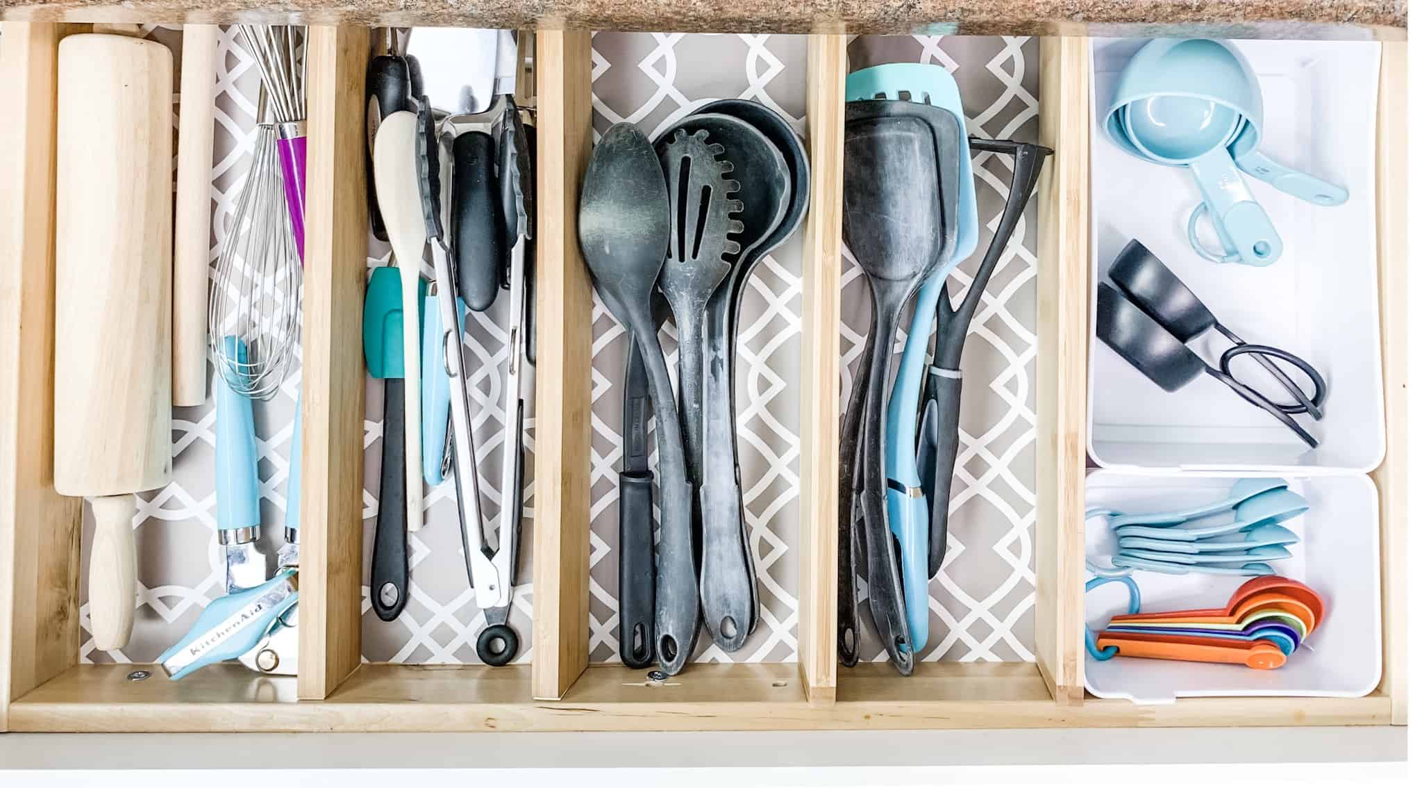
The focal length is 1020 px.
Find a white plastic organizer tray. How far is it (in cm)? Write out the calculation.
Pixel: (1250, 296)
Edges: (1220, 467), (1289, 44)
Apparent size = √((1289 - 1220)² + (467 - 44)²) = 429 px
Real size ≈ 26.6 cm
Distance from the camera = focal length · real size / apparent size = 1020 · 26.6 / 429 = 63.2 cm
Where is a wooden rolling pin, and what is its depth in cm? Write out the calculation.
Pixel: (114, 299)
Edges: (110, 649), (114, 39)
Apparent size = √((114 - 110)² + (649 - 39)²) = 610 px
Real size ≈ 34.3 cm
Distance from the camera = focal length · real size / apparent size = 1020 · 34.3 / 610 = 57.4 cm
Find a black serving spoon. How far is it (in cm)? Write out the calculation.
Pixel: (629, 286)
Edges: (616, 124), (684, 661)
Apparent size = √((684 - 616)² + (661 - 124)²) = 541 px
Real size ≈ 31.1 cm
Distance from the camera = focal length · real size / apparent size = 1020 · 31.1 / 541 = 58.6 cm
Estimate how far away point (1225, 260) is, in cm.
62.6
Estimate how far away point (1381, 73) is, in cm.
57.5
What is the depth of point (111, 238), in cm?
57.0
